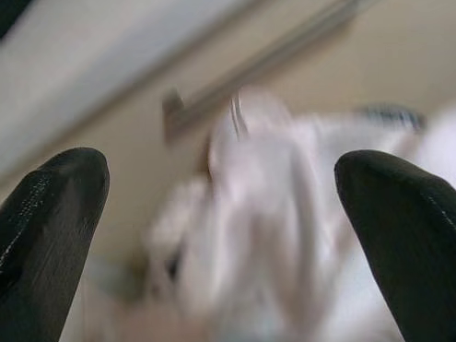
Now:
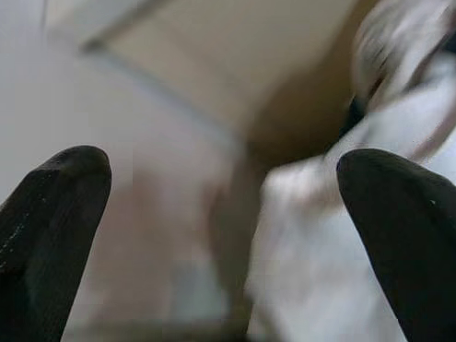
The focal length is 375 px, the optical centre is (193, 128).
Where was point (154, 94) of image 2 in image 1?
hidden
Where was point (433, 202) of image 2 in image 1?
on the gripper
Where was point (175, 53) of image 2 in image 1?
hidden
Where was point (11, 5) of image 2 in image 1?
out of view
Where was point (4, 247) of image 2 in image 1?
on the gripper
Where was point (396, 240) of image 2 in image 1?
on the gripper
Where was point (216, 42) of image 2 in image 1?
hidden
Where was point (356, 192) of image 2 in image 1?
on the gripper
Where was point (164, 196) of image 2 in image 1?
out of view
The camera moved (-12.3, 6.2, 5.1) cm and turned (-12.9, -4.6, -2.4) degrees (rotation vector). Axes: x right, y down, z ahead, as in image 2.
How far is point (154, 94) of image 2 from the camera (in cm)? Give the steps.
In image 1: hidden, so can't triangulate
Depth ≈ 35.7 cm
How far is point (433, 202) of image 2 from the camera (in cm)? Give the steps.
In image 1: it moves with the camera, so can't triangulate
Depth ≈ 6.9 cm
